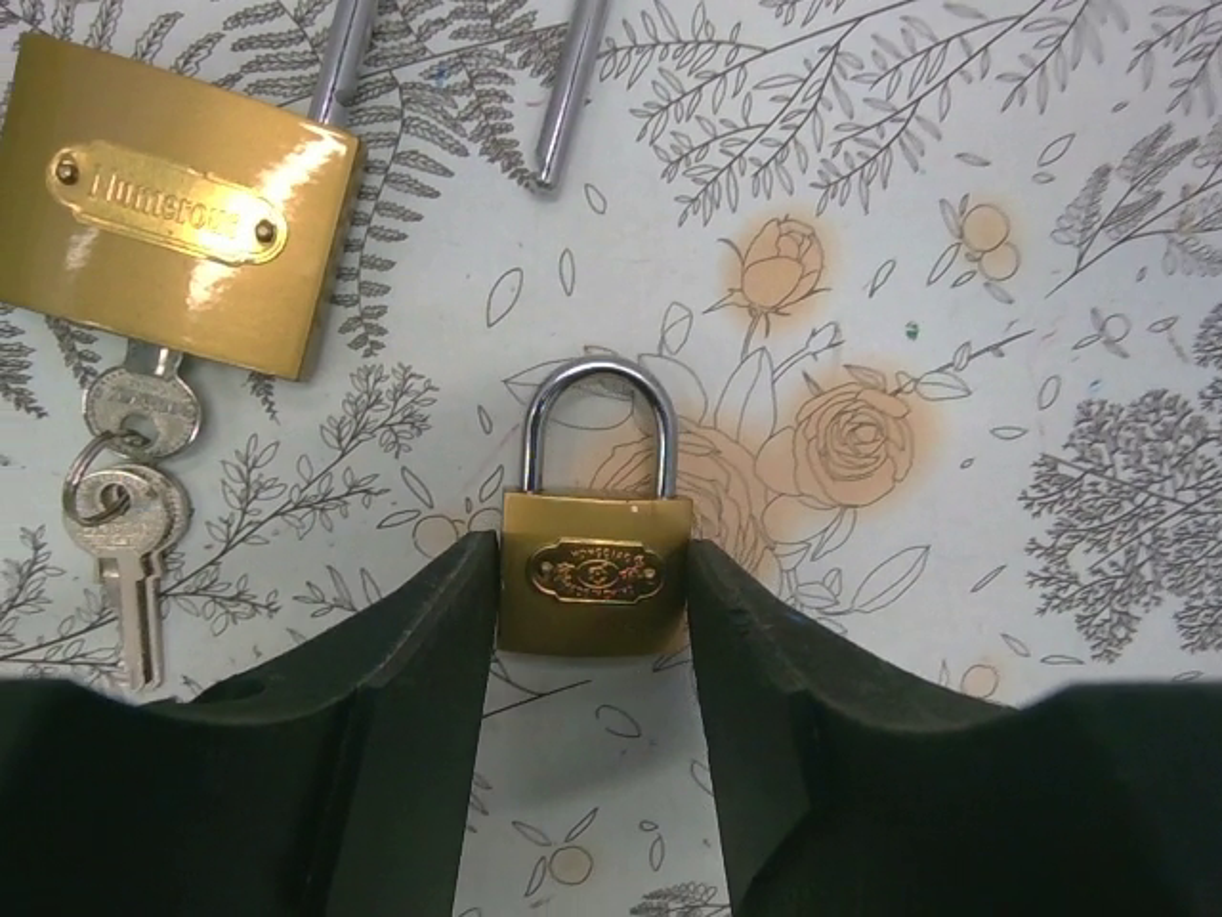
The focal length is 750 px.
<question>What would a ruler say the brass padlock near (592, 562) is, lengthwise?
a) 9.0 cm b) 5.9 cm</question>
<answer>b</answer>
<question>Is the brass padlock near (592, 562) small enough across to fit a 1.9 cm opening?
a) Yes b) No</question>
<answer>b</answer>
<question>Tell me how far it is between the silver shackle near (569, 373) and the brass padlock near (592, 562).
a) 3.7 cm b) 6.2 cm</question>
<answer>a</answer>
